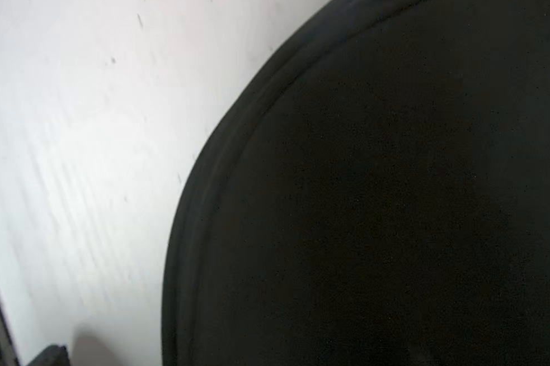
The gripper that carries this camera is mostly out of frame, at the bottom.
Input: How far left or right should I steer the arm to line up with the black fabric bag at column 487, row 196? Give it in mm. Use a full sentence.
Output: The left/right displacement of the black fabric bag at column 487, row 196 relative to the tool tip is 65mm to the right.
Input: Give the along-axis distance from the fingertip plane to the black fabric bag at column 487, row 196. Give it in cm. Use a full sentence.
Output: In the pointing direction, the distance still to close between the jaws and the black fabric bag at column 487, row 196 is 2.1cm.
